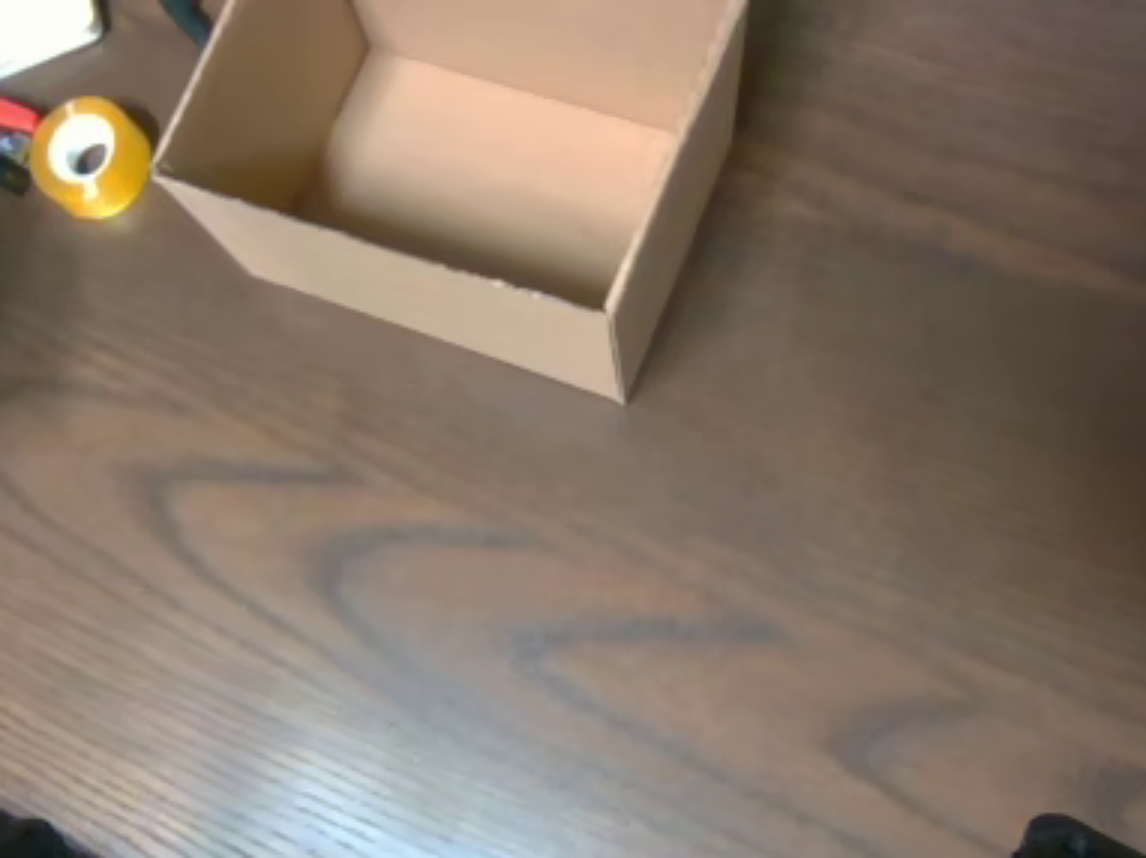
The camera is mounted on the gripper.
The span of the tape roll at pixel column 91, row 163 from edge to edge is 6.0 centimeters.
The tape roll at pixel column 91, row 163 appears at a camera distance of 48.7 centimeters.
